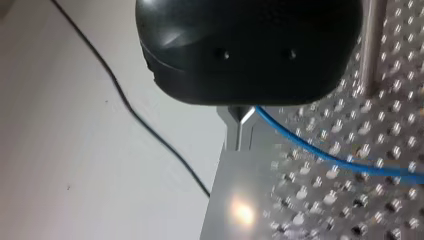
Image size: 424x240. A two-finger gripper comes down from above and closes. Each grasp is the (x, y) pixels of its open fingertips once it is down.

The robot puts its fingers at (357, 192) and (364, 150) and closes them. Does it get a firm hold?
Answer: Yes

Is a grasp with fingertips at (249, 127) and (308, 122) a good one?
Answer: Yes

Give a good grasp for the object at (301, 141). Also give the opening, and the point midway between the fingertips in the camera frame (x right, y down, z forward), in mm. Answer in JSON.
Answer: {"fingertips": [[244, 155], [315, 115]], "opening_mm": 52, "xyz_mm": [41, 4, 196]}

